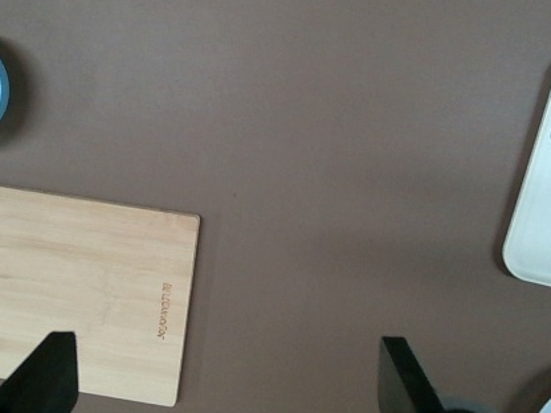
Could you estimate how far point (310,191) is from the camera in cm? Leave out the unit.
60.0
Find the distance between point (411,135) and the camera. In cm, please. Leave out the unit.
58.8
Compute the norm of the vector from point (411,135) to point (300,253). In cm, please. Leave out the unit.
18.8
